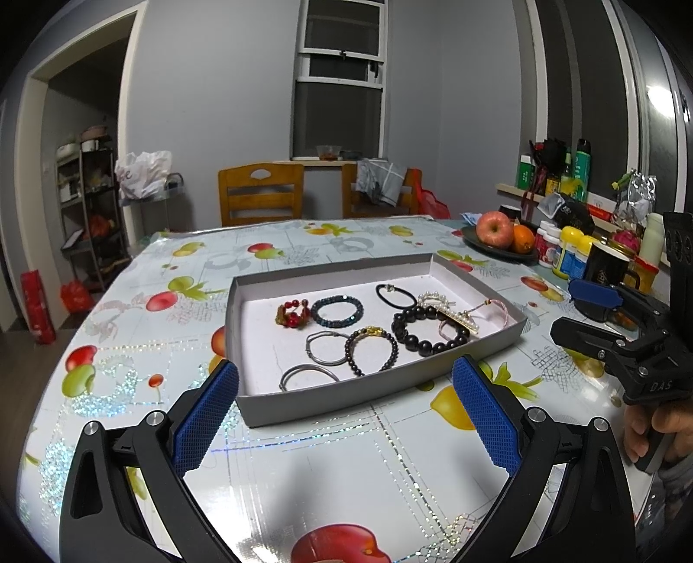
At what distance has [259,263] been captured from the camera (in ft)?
1.440

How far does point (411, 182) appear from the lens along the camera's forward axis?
50.68 inches

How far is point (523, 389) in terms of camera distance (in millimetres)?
202

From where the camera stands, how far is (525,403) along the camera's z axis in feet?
0.612

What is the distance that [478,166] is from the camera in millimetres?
1154

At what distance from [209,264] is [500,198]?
1215 mm

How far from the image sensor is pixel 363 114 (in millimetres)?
1312

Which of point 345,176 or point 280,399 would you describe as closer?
point 280,399

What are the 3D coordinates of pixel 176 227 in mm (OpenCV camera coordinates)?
(-928, -322, 1208)

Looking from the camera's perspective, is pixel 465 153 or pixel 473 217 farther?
pixel 465 153

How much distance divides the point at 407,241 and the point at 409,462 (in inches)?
19.14

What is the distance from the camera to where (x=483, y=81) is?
0.931 m

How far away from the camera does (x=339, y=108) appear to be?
1.266m

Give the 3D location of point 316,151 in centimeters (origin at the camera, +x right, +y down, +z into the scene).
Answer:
(-16.9, -75.0, 134.7)

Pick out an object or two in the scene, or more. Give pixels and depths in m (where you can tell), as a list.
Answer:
- pearl clip (450, 314): 0.287 m
- tray (498, 342): 0.236 m
- tabletop (324, 477): 0.140 m
- pink cord (491, 309)

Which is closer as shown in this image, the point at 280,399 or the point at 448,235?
the point at 280,399

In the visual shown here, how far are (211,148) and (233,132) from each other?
0.450 feet

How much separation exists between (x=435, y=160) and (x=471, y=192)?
1.259 feet
